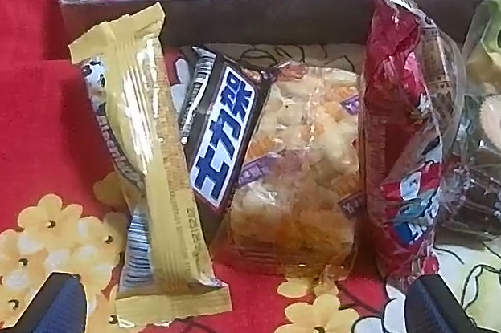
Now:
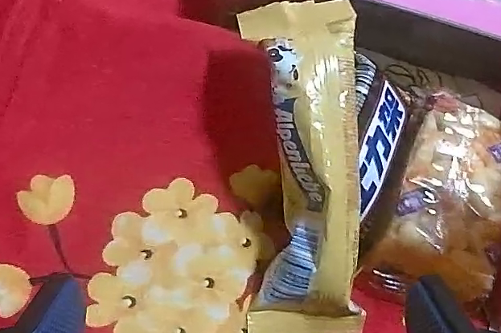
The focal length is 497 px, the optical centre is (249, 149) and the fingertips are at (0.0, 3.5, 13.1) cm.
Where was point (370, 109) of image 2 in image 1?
[209, 96]
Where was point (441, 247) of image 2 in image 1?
[288, 210]
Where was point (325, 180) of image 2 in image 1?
[141, 167]
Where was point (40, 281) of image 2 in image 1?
out of view
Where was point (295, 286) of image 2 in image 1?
[140, 268]
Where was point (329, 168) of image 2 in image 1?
[144, 156]
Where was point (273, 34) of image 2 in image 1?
[91, 53]
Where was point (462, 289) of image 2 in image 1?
[329, 249]
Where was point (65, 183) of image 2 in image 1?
out of view
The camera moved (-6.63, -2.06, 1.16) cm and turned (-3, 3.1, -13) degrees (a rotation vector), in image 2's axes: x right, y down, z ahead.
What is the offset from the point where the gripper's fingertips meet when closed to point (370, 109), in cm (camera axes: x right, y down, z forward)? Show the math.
In image 1: (209, 96)
Lens distortion: small
Without the rotation = (209, 96) rotated by (3, -3.1, 13) degrees = (198, 59)
Disparity in x = 198 - 370 = -172 px
Pixels from centre = 198 - 249 = -51 px
Depth = (focal length * move right - pixels from centre * move ahead) / disparity = (497 * (-6.63) - (-51) * 1.16) / (-172) = (-3295.11 - (-59.16)) / (-172) = -3235.95 / (-172) = 18.8 cm
Right of the camera = (x - centre x) * depth / focal length = (370 - 249) * 18.8 / 497 = 4.6 cm
Down from the camera = (y - centre y) * depth / focal length = (109 - 149) * 18.8 / 497 = -1.5 cm
From the fingertips = (right, down, depth) - fingertips = (4.6, -1.5, 18.8) - (0.0, 3.5, 13.1) = (4.6, -5.0, 5.7) cm
Between the fingers? no
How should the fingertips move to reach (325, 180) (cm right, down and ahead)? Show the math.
In image 1: (141, 167)
Lens distortion: small
Without the rotation = (141, 167) rotated by (3, -3.1, 13) degrees = (114, 113)
Disparity in x = 114 - 325 = -211 px
Pixels from centre = 114 - 249 = -135 px
Depth = (focal length * move right - pixels from centre * move ahead) / disparity = (497 * (-6.63) - (-135) * 1.16) / (-211) = (-3295.11 - (-156.6)) / (-211) = -3138.51 / (-211) = 14.9 cm
Right of the camera = (x - centre x) * depth / focal length = (325 - 249) * 14.9 / 497 = 2.3 cm
Down from the camera = (y - centre y) * depth / focal length = (180 - 149) * 14.9 / 497 = 0.9 cm
From the fingertips = (right, down, depth) - fingertips = (2.3, 0.9, 14.9) - (0.0, 3.5, 13.1) = (2.3, -2.6, 1.8) cm
Between the fingers? no
